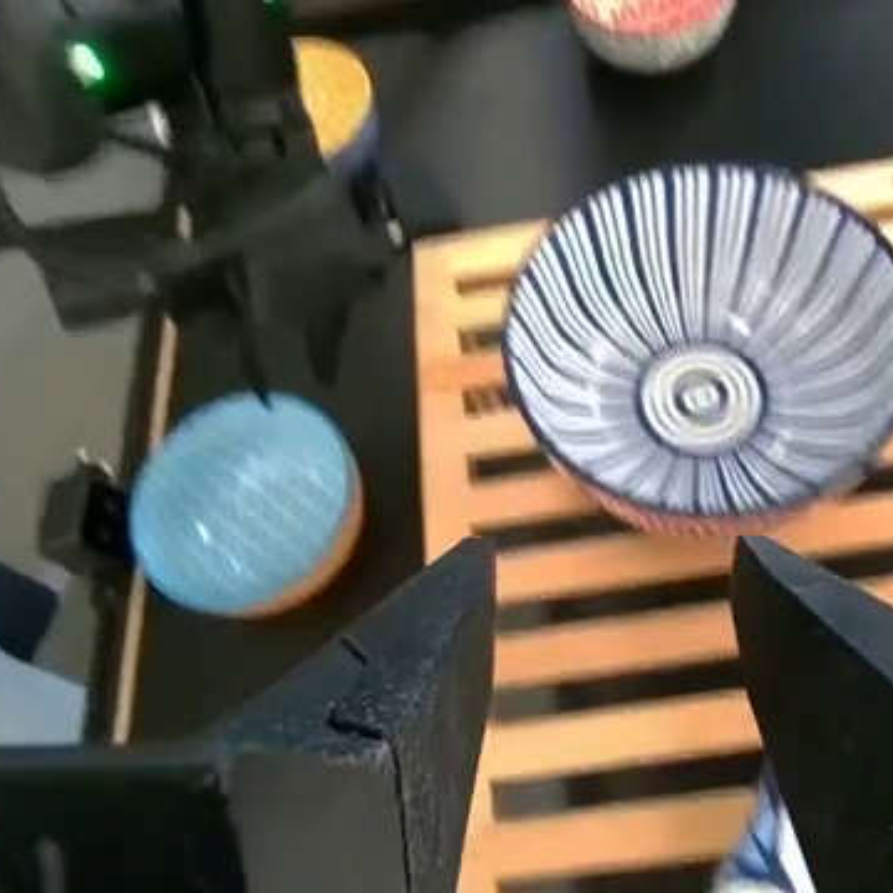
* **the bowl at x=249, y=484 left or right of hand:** left
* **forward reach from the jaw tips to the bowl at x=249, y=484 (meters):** 0.310
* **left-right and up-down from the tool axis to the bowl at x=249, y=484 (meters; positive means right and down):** [-0.182, 0.120]
